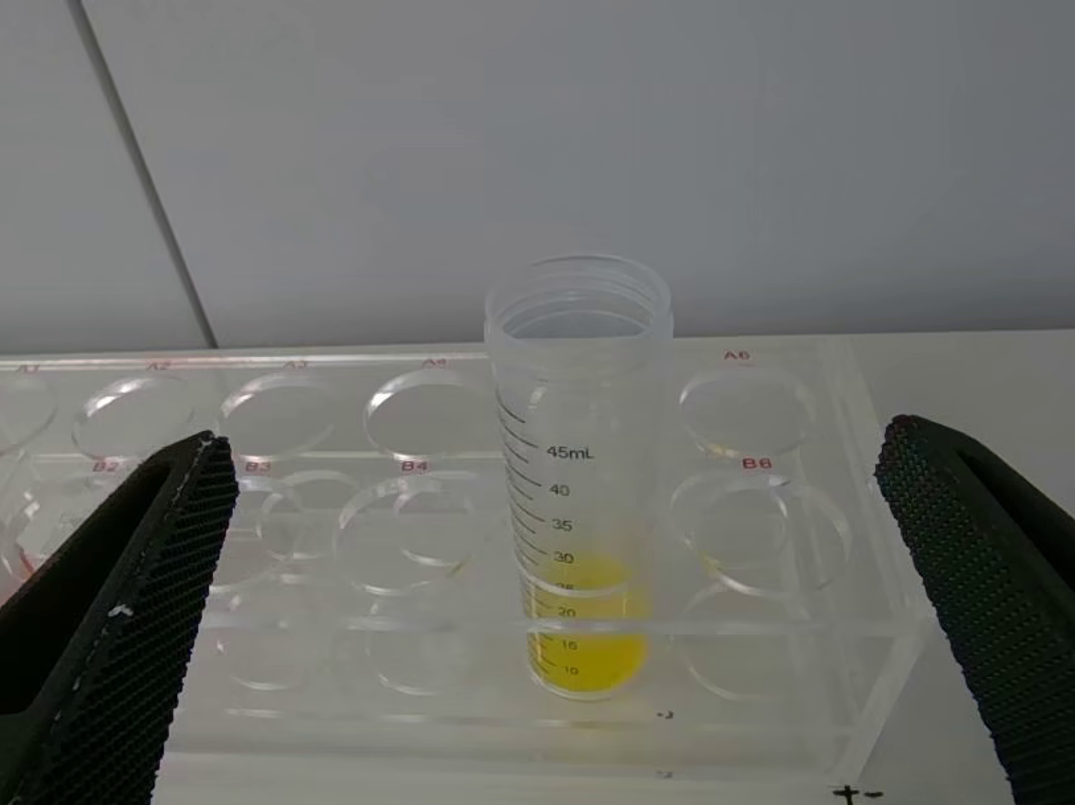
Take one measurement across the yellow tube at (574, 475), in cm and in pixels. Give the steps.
True size ≈ 2.6 cm
Endpoints: (507, 475), (655, 475)
Size in the image = 655 - 507 = 148 px
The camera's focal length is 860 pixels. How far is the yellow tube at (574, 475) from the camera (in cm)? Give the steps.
Distance from the camera = focal length × true size / size in the image = 860 × 2.6 / 148 = 15.1 cm
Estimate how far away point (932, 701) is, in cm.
21.7
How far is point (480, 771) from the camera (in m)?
0.213
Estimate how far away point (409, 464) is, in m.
0.236
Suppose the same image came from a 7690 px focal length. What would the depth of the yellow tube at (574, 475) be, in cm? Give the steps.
Distance from the camera = focal length × true size / size in the image = 7690 × 2.6 / 148 = 135.1 cm
